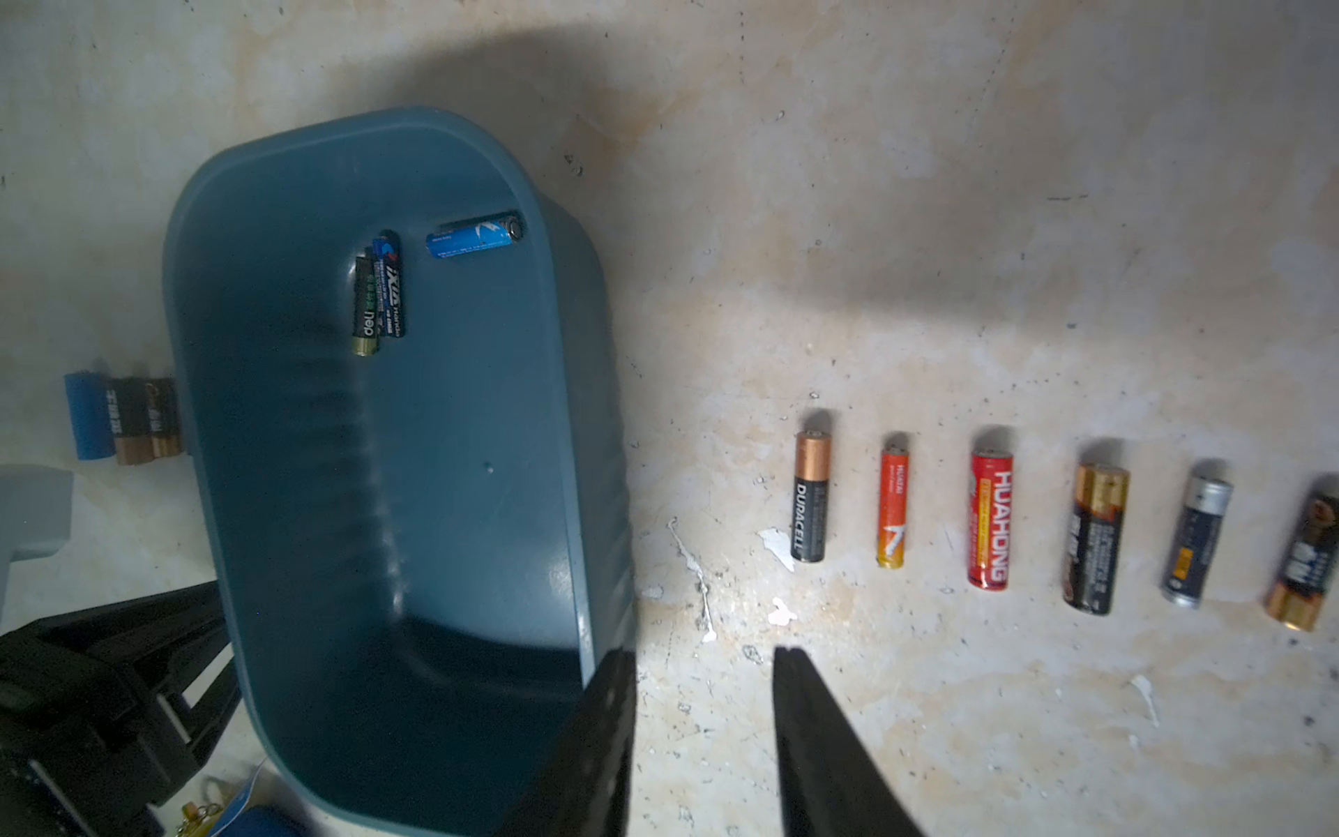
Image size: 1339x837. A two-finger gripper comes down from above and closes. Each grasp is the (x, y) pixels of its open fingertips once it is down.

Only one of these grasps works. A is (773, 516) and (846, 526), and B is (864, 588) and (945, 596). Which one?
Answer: A

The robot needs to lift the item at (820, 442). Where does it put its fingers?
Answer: [[767, 488], [856, 495]]

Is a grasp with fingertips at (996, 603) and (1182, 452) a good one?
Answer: No

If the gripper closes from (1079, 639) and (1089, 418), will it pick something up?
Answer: Yes

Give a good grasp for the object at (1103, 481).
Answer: [[1031, 527], [1140, 536]]

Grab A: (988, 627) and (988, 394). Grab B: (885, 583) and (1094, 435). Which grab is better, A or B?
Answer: A

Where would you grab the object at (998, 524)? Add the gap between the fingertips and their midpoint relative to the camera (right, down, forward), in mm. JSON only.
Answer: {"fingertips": [[934, 512], [1035, 516]], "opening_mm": 34, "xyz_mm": [115, 37, 179]}

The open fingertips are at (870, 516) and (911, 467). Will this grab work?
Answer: No

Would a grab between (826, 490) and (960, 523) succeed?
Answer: No

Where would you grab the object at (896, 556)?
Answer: [[850, 504], [931, 508]]

